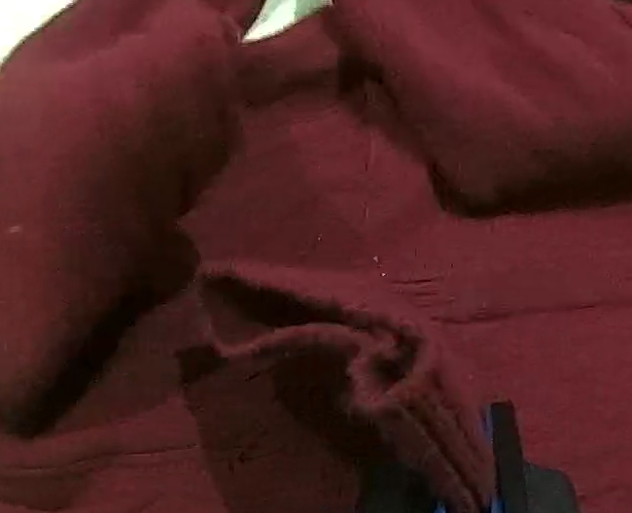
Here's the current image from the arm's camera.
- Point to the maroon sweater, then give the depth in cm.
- column 477, row 155, 18.3 centimetres
